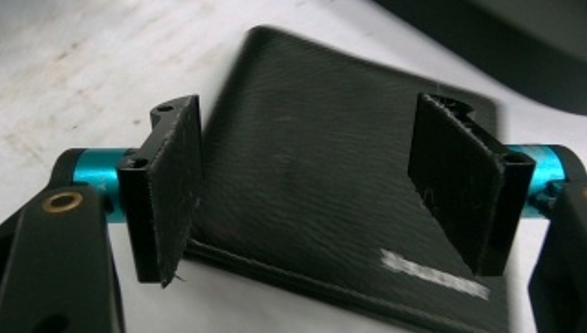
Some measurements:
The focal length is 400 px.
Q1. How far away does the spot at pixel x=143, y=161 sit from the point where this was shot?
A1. 2.9 in

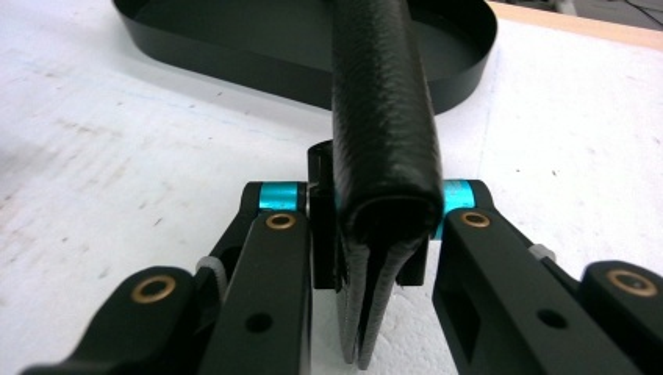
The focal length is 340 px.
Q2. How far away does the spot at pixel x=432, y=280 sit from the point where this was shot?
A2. 6.1 in

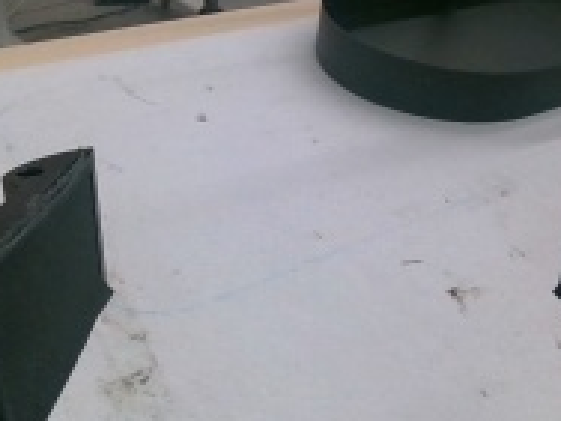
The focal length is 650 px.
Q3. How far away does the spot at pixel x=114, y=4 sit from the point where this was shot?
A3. 82.5 in

